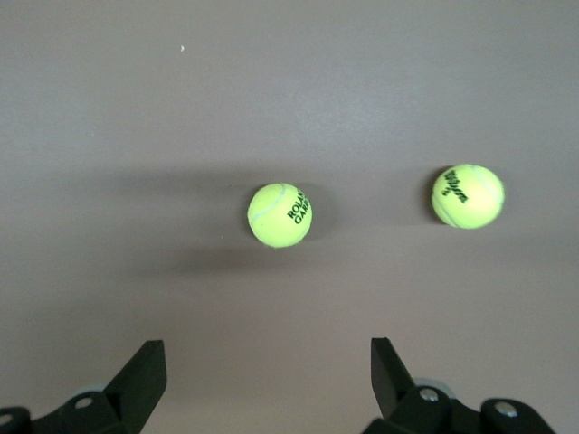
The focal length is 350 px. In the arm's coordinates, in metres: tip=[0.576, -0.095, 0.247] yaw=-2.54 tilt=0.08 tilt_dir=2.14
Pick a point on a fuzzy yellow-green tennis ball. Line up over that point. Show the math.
Fuzzy yellow-green tennis ball: at (467, 192)
Spot straight below the gripper: (279, 242)
Error right in the image ≈ 0.186 m
Error up in the image ≈ 0.048 m
Image right, in the arm's axes = (cos(yaw), sin(yaw)) = (cos(-2.54), sin(-2.54)) = (-0.824, -0.566)
Image up, in the arm's axes = (-sin(yaw), cos(yaw)) = (0.566, -0.824)
Move = error right * image right + error up * image up = 0.186 * (-0.824, -0.566) + 0.048 * (0.566, -0.824) = (-0.126, -0.145) m
Target = tip + move = (0.576, -0.095) + (-0.126, -0.145) = (0.450, -0.240) m
Distance to move = sqrt((-0.126)^2 + (-0.145)^2) = 0.192 m
Lined up before moving (within 0.02 m)? 0.192 >= 0.02, so no
